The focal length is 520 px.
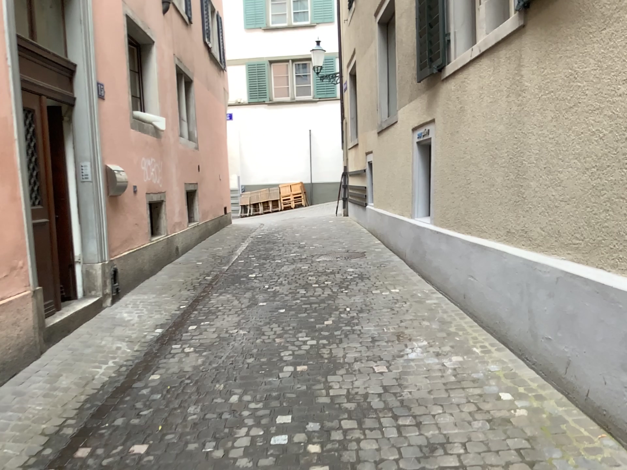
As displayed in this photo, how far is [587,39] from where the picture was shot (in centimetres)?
278

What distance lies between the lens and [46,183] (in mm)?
4465

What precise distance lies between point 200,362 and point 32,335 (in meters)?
1.25

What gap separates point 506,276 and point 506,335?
43 centimetres

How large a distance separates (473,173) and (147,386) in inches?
124

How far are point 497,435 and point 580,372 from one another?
63cm

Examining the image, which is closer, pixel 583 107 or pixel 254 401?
pixel 583 107

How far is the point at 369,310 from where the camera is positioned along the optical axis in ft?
16.3

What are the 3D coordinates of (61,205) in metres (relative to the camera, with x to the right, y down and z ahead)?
(-2.28, -0.27, 4.78)

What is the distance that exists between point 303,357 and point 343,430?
1.12 metres

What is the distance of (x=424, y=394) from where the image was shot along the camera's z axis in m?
3.19

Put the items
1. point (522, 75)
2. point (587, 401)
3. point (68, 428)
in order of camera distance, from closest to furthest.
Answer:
1. point (587, 401)
2. point (68, 428)
3. point (522, 75)

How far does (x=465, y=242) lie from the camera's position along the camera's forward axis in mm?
4730

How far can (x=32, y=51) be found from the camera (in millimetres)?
4215

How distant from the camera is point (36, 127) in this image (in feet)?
14.0

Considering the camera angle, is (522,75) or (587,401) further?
(522,75)

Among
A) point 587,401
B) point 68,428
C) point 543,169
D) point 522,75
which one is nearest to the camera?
point 587,401

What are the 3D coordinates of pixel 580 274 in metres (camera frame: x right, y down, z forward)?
(1.52, 0.22, 2.89)

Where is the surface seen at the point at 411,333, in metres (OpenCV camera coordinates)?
(0.85, 0.81, 4.30)

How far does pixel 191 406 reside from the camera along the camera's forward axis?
3223 mm

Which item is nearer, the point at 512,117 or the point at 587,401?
the point at 587,401

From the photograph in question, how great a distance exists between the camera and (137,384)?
359cm

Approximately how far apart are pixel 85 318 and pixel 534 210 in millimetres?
3959
